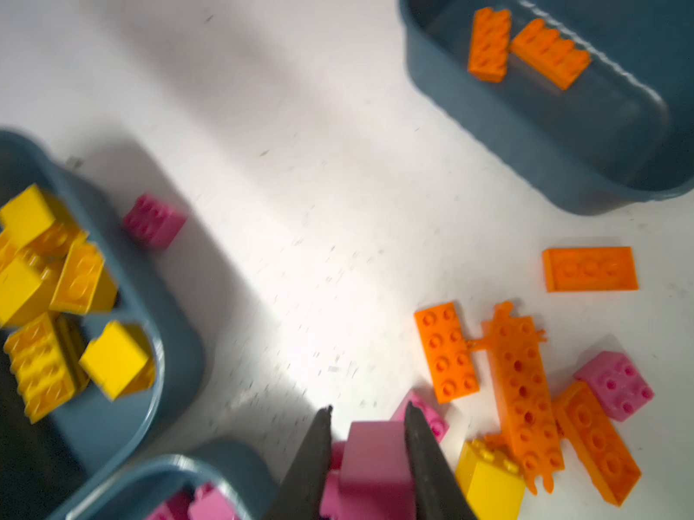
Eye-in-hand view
> The surface at (572, 132) or the surface at (465, 455): which one is farther away from the camera?
The surface at (572, 132)
> How far into the scene is the loose legos at (521, 386), counting from the camera? (in inches) No need to be exact.
~8 inches
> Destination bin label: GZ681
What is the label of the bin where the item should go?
The destination bin's label is GZ681.
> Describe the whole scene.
Toy building bricks in orange, pink and yellow are being sorted on a white surface. Dark blue-grey bins hold some of them, with yellow bricks on the left, orange ones at the top right and pink ones at the bottom. Several loose bricks lie on the right, and one pink brick sits beside the bin on the left.
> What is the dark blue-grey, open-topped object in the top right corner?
It is a bin with two orange toy bricks inside.
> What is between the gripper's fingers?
A pink block
